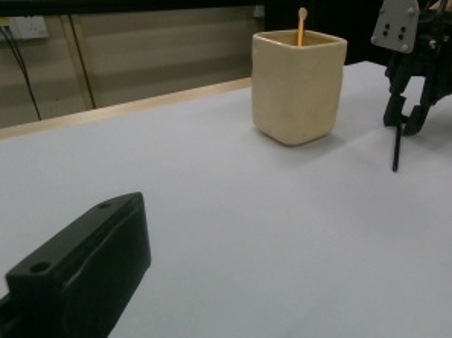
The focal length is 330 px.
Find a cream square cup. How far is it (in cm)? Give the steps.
Location: (297, 72)
Opposite edges: (295, 144), (299, 48)
Span in the image = √((299 − 295)² + (144 − 48)²) = 96 px
Actual span ≈ 10.1 cm
Depth = focal length × actual span ÷ span in the image = 330 × 10.1 ÷ 96 = 34.7 cm
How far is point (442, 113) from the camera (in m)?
0.482
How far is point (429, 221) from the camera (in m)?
0.276
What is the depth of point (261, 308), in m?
0.200
